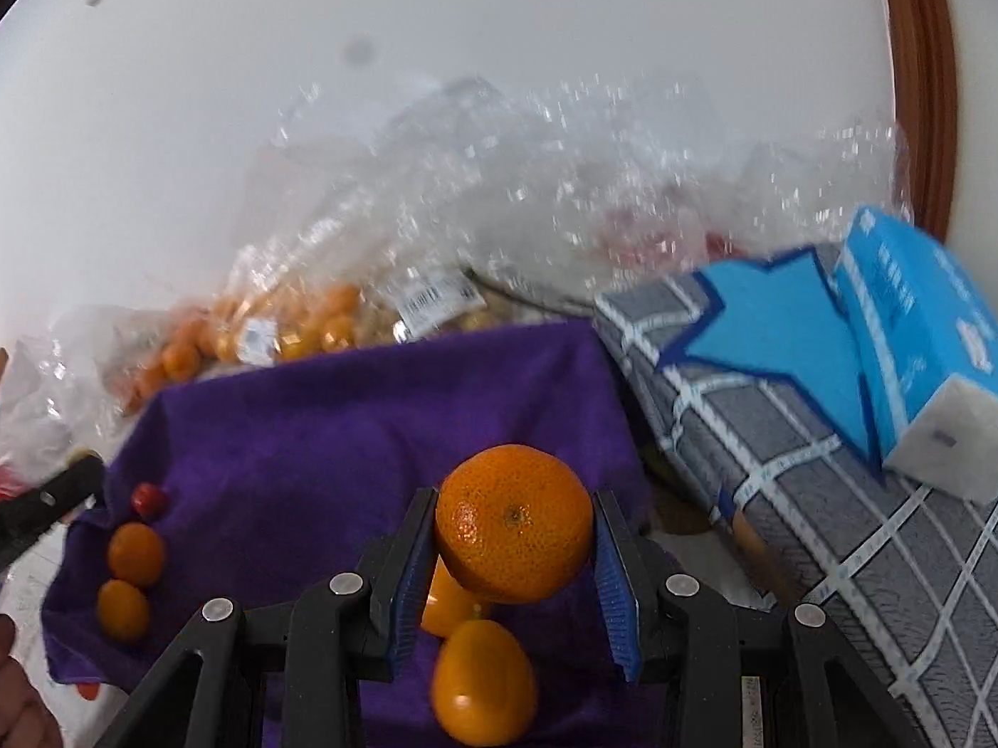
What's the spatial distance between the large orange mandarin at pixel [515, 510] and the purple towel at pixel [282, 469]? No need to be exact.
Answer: ~7 in.
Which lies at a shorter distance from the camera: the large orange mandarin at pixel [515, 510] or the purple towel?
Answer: The large orange mandarin.
